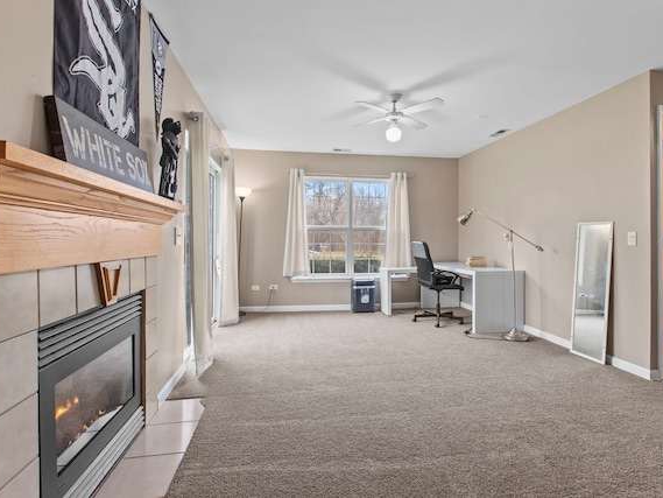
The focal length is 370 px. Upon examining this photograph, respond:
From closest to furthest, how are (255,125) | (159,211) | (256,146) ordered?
(159,211), (255,125), (256,146)

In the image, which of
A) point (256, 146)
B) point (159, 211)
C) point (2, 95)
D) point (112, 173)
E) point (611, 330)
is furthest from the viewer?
point (256, 146)

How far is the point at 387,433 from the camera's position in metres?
2.17

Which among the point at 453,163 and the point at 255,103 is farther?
the point at 453,163

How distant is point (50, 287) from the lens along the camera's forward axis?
1353 millimetres

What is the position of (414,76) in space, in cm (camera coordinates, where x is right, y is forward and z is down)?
(69, 312, -144)

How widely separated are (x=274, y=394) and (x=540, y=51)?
10.3ft

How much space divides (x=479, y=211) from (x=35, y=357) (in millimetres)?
5505

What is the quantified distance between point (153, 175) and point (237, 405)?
5.33 feet

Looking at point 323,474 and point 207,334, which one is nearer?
point 323,474

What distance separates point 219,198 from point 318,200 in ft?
5.42

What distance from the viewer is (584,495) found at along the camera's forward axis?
1.63 metres

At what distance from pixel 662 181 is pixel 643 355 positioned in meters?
1.42

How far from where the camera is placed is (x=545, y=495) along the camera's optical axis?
1.63m

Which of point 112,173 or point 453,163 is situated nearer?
point 112,173

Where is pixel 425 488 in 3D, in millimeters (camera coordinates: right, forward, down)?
(426, 1682, 1077)

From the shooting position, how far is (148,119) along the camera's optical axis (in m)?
2.37

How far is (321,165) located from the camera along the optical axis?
19.4 ft

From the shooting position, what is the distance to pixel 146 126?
2.33 metres

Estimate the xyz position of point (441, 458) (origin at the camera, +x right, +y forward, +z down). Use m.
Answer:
(0.56, 1.90, 1.07)

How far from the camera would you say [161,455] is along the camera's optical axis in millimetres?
1952

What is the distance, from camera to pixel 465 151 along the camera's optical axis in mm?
5806

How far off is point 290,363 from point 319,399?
2.76 ft
